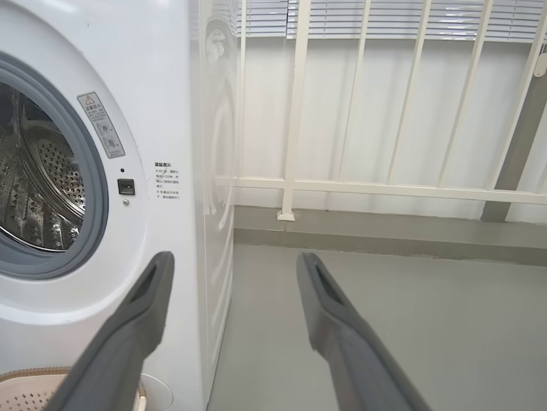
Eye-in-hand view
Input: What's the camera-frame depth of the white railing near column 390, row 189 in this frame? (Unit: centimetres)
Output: 144.9 centimetres
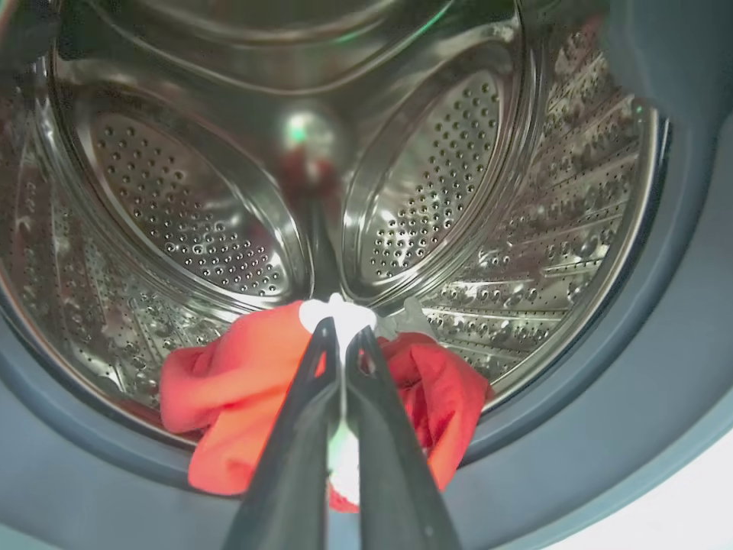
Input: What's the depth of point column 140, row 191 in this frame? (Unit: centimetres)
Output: 42.3 centimetres
